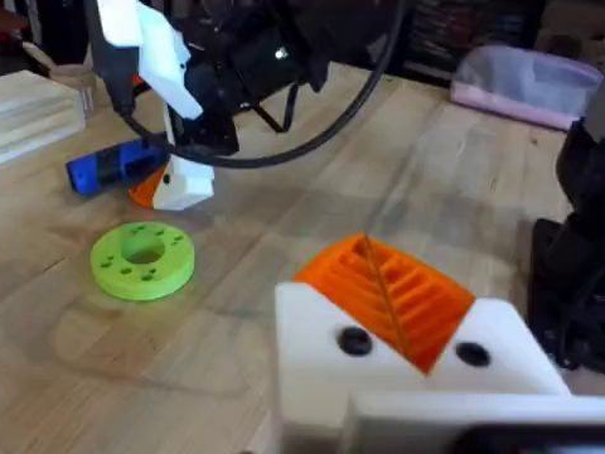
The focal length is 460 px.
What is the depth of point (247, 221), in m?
0.488
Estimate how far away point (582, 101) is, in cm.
71.5
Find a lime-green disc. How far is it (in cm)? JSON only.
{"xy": [144, 252], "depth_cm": 42.5}
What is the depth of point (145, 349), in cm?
34.8
